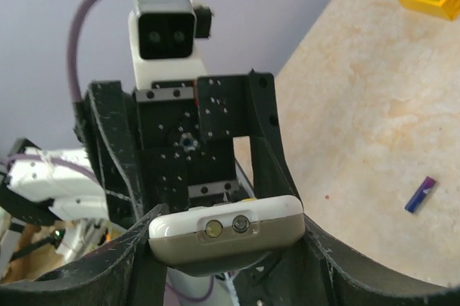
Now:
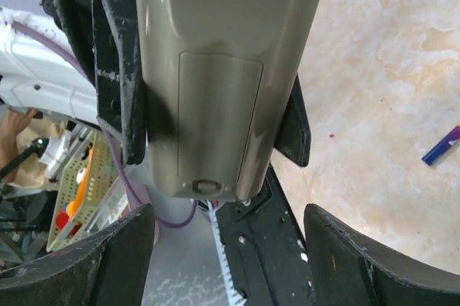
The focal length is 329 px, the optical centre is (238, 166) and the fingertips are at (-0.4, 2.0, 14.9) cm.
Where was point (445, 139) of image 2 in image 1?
[420, 189]
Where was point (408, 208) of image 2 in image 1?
[402, 253]
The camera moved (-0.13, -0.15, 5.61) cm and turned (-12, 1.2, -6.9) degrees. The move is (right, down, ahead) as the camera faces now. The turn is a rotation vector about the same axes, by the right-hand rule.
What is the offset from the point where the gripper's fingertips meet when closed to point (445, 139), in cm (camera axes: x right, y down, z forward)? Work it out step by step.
Same point in image 1: (420, 189)
Lens distortion: small
With the camera's turn undone = (420, 189) rotated by (12, -1.2, 6.9) degrees = (411, 141)
Shift in x = 411 − 445 = -34 px
Pixels from centre = 411 − 238 = 173 px
Depth = (focal length × move right − pixels from centre × move ahead) / shift = (329 × (-0.13) − 173 × 5.61) / (-34) = (-42.77 − 970.53) / (-34) = -1013.3 / (-34) = 29.8 cm
Right of the camera ≈ 19.0 cm
Down from the camera ≈ -2.5 cm
From the fingertips = (right, down, depth) − fingertips = (19.0, -2.5, 29.8) − (-0.4, 2.0, 14.9) = (19.4, -4.5, 14.9) cm
Would closing now pinch that exact spot? no
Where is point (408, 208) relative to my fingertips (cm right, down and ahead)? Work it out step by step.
Same point in image 1: (402, 253)
Lens distortion: small
With the camera's turn undone = (402, 253) rotated by (12, -1.2, 6.9) degrees = (381, 199)
Shift in x = 381 − 408 = -27 px
Pixels from centre = 381 − 238 = 143 px
Depth = (focal length × move right − pixels from centre × move ahead) / shift = (329 × (-0.13) − 143 × 5.61) / (-27) = (-42.77 − 802.23) / (-27) = -845 / (-27) = 31.3 cm
Right of the camera ≈ 16.4 cm
Down from the camera ≈ 4.1 cm
From the fingertips = (right, down, depth) − fingertips = (16.4, 4.1, 31.3) − (-0.4, 2.0, 14.9) = (16.8, 2.1, 16.4) cm
Would closing now pinch that exact spot? no
